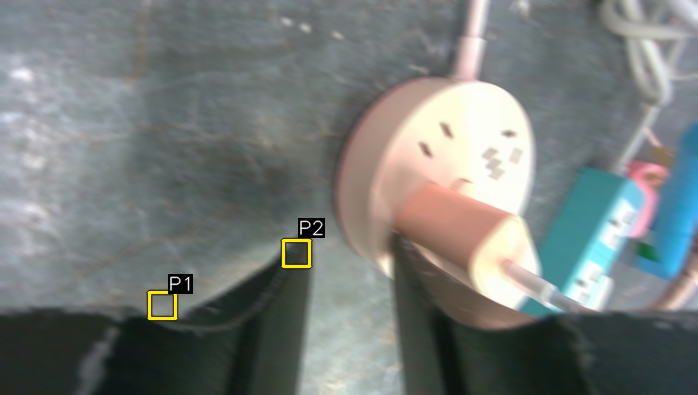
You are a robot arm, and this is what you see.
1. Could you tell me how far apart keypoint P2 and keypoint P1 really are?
Approximately 6.5 cm.
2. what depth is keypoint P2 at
Around 11.8 cm.
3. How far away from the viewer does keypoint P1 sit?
Keypoint P1 sits about 13.9 cm away.
